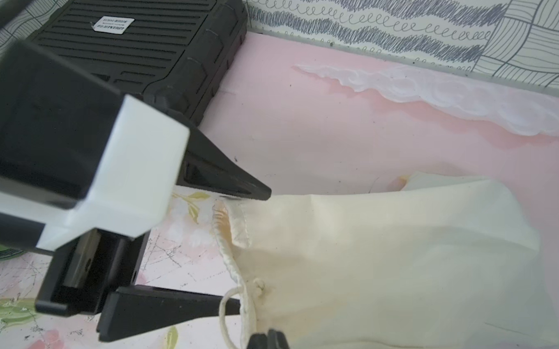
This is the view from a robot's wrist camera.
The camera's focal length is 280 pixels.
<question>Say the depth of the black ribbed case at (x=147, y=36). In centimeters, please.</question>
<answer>45.2 cm</answer>
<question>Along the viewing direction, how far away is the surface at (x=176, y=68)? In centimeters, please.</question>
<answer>39.9 cm</answer>
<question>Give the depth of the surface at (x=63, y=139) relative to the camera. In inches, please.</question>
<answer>2.5 in</answer>
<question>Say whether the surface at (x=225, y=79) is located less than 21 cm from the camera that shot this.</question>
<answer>No</answer>
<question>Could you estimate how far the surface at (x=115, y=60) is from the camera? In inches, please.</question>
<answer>16.7 in</answer>
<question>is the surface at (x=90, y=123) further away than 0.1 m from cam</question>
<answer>No</answer>
